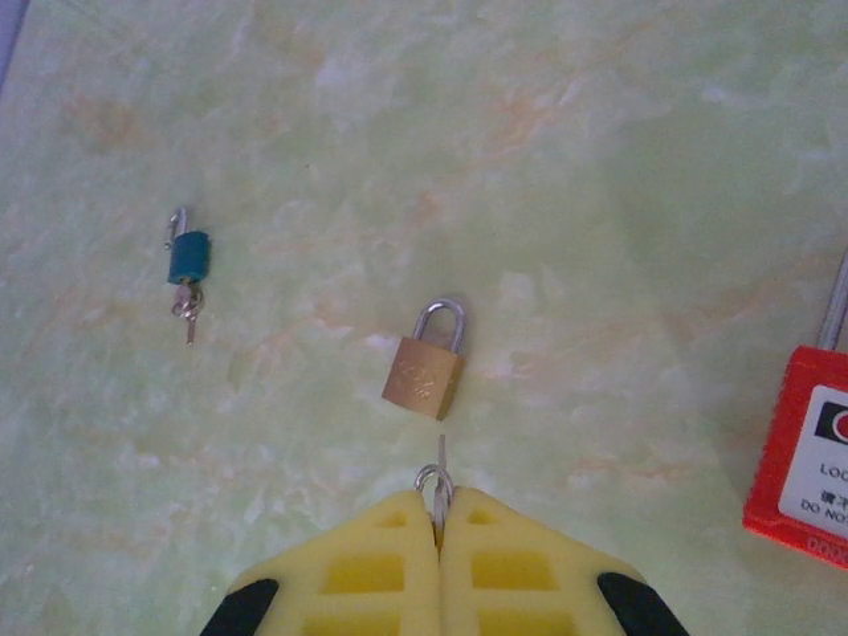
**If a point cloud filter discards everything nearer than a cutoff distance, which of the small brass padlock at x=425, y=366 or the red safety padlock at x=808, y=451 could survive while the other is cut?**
the small brass padlock

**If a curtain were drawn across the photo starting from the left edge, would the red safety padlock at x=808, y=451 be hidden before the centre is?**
no

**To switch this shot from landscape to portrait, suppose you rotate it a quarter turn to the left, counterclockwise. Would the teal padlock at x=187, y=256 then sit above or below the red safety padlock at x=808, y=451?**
below

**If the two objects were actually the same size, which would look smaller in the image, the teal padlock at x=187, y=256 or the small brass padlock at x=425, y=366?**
the teal padlock

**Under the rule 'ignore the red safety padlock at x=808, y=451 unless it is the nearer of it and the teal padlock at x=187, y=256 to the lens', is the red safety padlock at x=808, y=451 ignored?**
no

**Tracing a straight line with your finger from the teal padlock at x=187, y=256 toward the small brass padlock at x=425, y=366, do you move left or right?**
right

